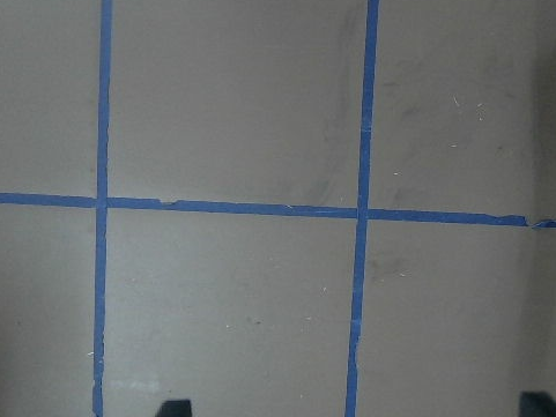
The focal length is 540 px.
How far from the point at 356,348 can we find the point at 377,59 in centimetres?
27.0

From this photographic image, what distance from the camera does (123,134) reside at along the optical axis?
50.7cm

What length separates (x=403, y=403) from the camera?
0.51 meters

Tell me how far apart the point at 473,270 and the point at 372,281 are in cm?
9.5

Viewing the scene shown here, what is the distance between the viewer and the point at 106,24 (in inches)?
19.73

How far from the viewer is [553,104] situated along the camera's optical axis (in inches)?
18.73

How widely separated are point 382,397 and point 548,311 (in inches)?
6.99

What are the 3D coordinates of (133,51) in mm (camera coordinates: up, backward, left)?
(144, -501, 131)

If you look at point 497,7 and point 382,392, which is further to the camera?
point 382,392

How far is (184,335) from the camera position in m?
0.52

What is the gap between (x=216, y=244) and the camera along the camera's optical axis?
0.51 m

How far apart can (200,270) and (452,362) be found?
25.4 centimetres

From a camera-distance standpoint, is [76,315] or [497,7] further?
[76,315]

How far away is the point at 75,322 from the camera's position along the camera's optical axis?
1.719 ft

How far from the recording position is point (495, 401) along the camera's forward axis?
0.50 m

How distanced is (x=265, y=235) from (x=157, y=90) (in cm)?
16.5

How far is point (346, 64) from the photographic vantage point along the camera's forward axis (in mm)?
488

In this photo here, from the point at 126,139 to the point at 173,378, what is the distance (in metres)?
0.23

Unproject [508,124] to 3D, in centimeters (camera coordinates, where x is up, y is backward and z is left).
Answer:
(7.7, -48.0, -21.0)

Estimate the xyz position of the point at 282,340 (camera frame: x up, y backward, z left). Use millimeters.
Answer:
(-126, -510, -4)

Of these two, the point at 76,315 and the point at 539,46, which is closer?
the point at 539,46
